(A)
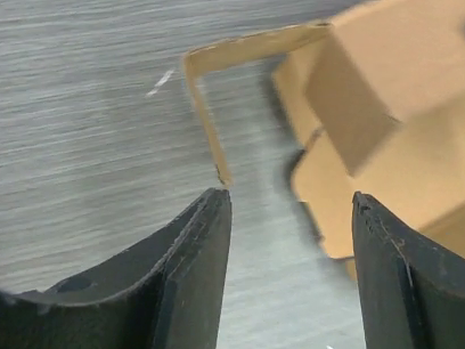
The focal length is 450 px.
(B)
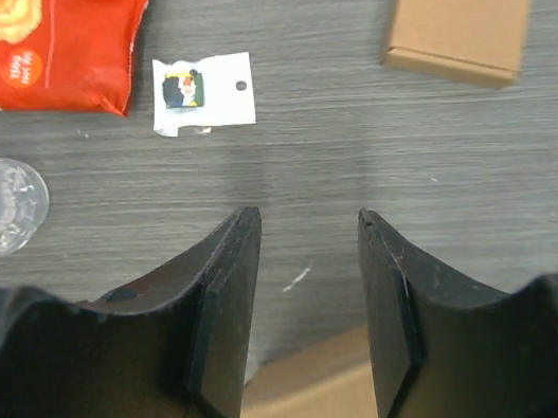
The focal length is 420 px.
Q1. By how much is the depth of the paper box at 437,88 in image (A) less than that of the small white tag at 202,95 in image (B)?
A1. 9.8 cm

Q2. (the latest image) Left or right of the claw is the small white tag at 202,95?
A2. left

